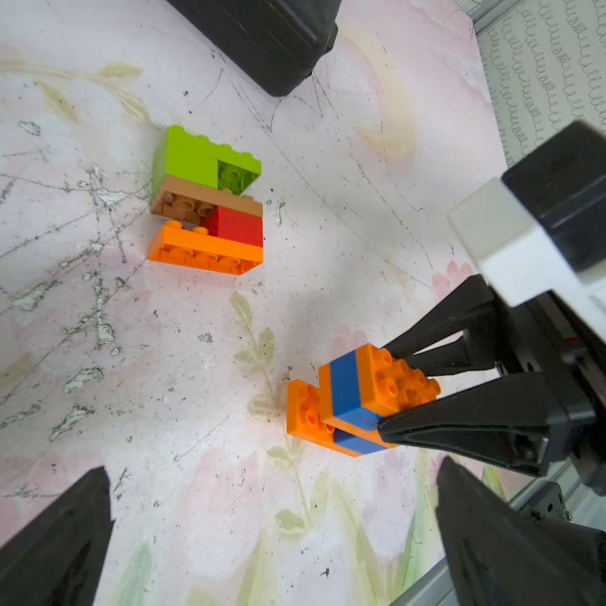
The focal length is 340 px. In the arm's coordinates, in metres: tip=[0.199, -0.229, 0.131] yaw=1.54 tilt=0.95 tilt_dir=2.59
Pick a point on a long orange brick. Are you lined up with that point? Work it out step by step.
Long orange brick: pixel (302, 414)
Going straight down, the gripper lands at: (155, 451)
Gap right in the image ≈ 0.078 m
Gap up in the image ≈ 0.016 m
Image right, in the arm's axes = (cos(yaw), sin(yaw)) = (cos(1.54), sin(1.54)) = (0.031, 1.000)
Image up, in the arm's axes = (-sin(yaw), cos(yaw)) = (-1.000, 0.031)
Move = gap right × image right + gap up × image up = 0.078 × (0.031, 1.000) + 0.016 × (-1.000, 0.031) = (-0.014, 0.078) m
Goal = tip + move = (0.199, -0.229) + (-0.014, 0.078) = (0.185, -0.151) m
Distance to move = √((-0.014)² + 0.078²) = 0.079 m
Lined up (within 0.02 m)? 0.079 ≥ 0.02, so no
